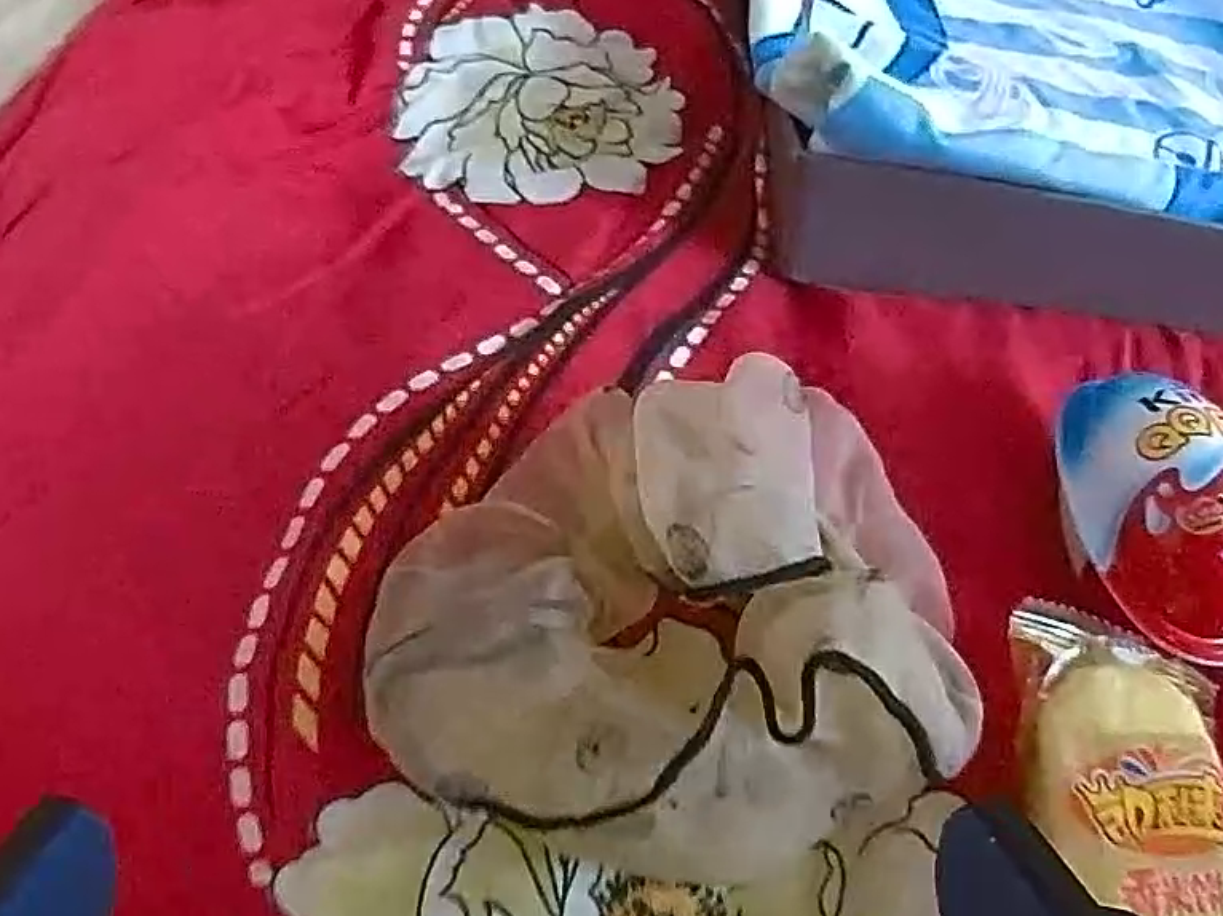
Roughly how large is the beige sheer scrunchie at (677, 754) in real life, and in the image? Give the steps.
Physical span ≈ 8.6 cm
Edge pixels: (536, 441), (780, 866)
Span in the image = √((780 − 536)² + (866 − 441)²) = 490 px
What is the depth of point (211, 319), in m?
0.22
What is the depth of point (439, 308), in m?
0.22
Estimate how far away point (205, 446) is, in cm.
19.7
